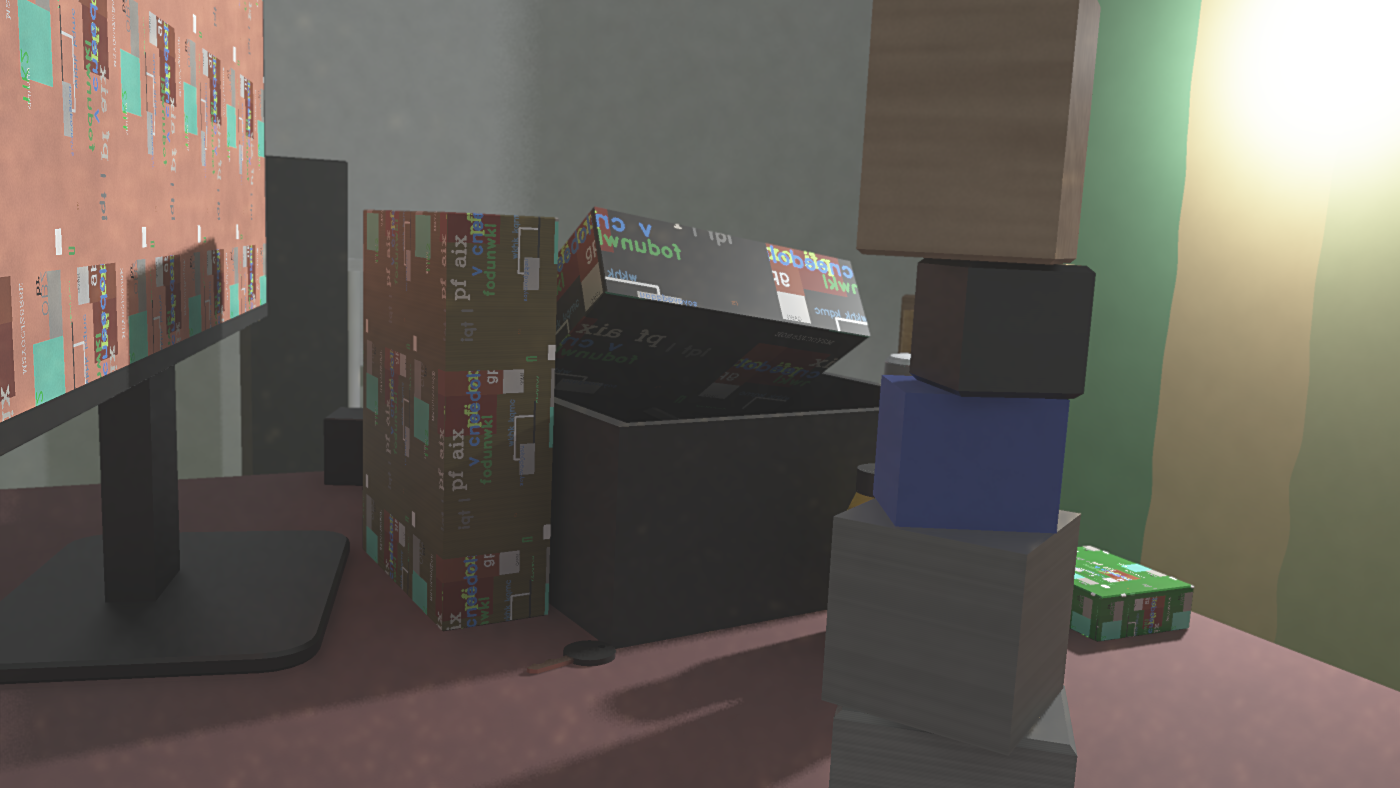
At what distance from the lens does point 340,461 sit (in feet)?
2.928

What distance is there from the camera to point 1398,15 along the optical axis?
83.8 centimetres

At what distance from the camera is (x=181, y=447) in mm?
2971

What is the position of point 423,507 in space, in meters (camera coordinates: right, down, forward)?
(-0.155, 0.064, 0.608)

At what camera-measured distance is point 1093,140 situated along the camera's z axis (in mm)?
1108

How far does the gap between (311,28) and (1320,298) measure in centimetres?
270.0

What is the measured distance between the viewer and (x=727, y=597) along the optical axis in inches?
24.04

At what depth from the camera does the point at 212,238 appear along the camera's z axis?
2.192 ft

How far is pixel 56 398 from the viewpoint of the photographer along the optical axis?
0.407m

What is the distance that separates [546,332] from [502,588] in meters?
0.144

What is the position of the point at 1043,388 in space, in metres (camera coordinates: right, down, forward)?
(0.069, -0.001, 0.218)

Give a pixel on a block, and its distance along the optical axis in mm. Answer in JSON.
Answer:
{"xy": [968, 459], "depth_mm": 222}

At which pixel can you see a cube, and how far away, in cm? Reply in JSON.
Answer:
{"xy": [1002, 328], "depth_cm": 21.5}

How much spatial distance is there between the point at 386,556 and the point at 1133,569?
463 millimetres

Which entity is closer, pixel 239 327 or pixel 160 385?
pixel 160 385

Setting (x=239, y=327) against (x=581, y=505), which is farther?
(x=239, y=327)

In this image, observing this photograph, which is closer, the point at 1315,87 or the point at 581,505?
the point at 581,505

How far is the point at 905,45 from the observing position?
212mm

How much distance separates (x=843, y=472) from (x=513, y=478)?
19.3 centimetres
